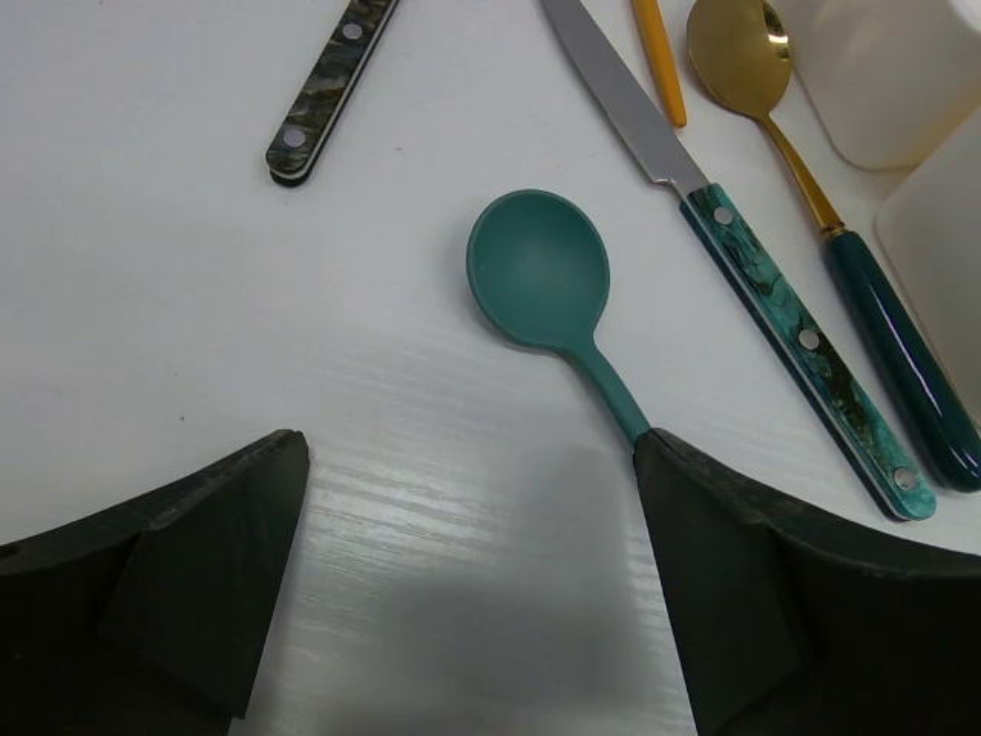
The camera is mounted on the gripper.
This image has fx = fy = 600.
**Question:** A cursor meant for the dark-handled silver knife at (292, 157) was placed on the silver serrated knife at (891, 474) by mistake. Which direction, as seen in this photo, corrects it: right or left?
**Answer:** left

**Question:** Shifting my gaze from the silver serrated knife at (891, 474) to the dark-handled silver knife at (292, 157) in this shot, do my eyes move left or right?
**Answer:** left

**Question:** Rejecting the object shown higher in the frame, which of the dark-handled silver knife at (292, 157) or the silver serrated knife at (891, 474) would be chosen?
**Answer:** the silver serrated knife

